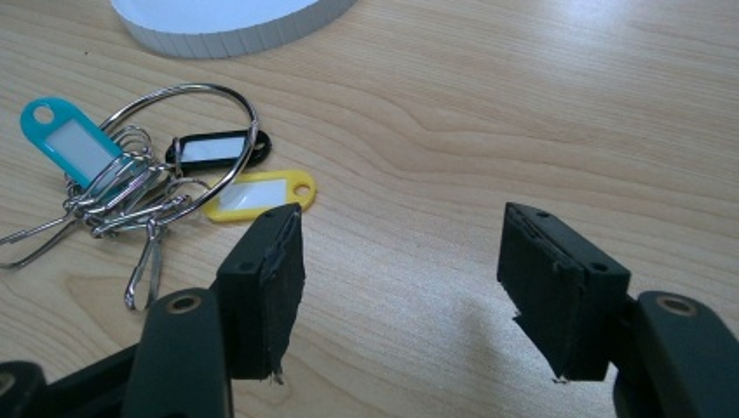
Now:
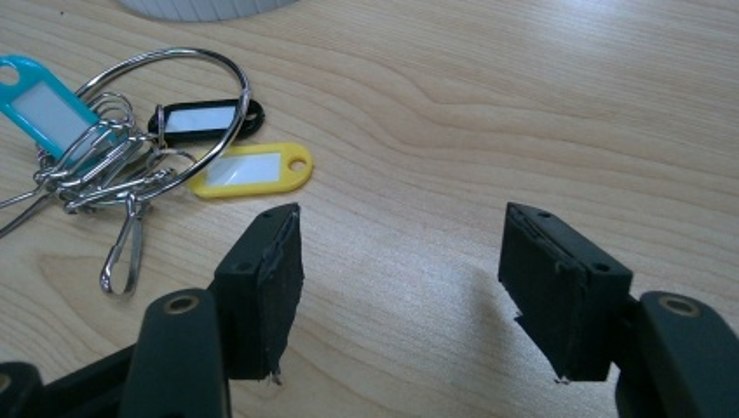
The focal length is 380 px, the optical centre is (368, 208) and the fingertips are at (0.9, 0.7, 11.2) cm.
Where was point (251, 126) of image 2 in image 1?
[259, 155]
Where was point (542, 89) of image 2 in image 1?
[526, 116]
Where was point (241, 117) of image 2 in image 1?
[250, 147]
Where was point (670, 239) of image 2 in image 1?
[644, 253]
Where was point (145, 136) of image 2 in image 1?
[163, 166]
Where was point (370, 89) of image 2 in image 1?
[368, 119]
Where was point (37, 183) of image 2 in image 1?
[66, 211]
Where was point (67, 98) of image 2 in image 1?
[94, 133]
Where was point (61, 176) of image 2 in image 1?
[88, 204]
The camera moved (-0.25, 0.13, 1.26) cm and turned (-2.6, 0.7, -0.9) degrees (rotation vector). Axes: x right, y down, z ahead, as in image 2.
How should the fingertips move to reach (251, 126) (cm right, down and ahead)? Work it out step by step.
In image 1: (259, 155)
Lens distortion: small
Corrected for the turn = (259, 155) rotated by (2.6, -0.7, 0.9) degrees = (254, 135)
Disparity in y = 135 − 126 = 9 px, too small to triangulate
Depth by eye ≈ 15.3 cm
Right of the camera = (x − centre x) × depth ÷ focal length = (251 − 368) × 15.3 ÷ 380 = -4.7 cm
Down from the camera = (y − centre y) × depth ÷ focal length = (126 − 208) × 15.3 ÷ 380 = -3.3 cm
From the fingertips = (right, down, depth) − fingertips = (-4.7, -3.3, 15.3) − (0.9, 0.7, 11.2) = (-5.6, -4.0, 4.1) cm
Would closing now pinch that exact spot? no
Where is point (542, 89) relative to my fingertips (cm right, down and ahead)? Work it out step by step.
In image 1: (526, 116)
Lens distortion: small
Corrected for the turn = (526, 116) rotated by (2.6, -0.7, 0.9) degrees = (524, 101)
Disparity in x = 524 − 542 = -18 px
Pixels from centre = 524 − 368 = 156 px
Depth = (focal length × move right − pixels from centre × move ahead) ÷ disparity = (380 × (-0.25) − 156 × 1.26) ÷ (-18) = (-95 − 196.56) ÷ (-18) = -291.56 ÷ (-18) = 16.2 cm
Right of the camera = (x − centre x) × depth ÷ focal length = (542 − 368) × 16.2 ÷ 380 = 7.4 cm
Down from the camera = (y − centre y) × depth ÷ focal length = (89 − 208) × 16.2 ÷ 380 = -5.1 cm
From the fingertips = (right, down, depth) − fingertips = (7.4, -5.1, 16.2) − (0.9, 0.7, 11.2) = (6.5, -5.8, 5.0) cm
Would closing now pinch that exact spot? no
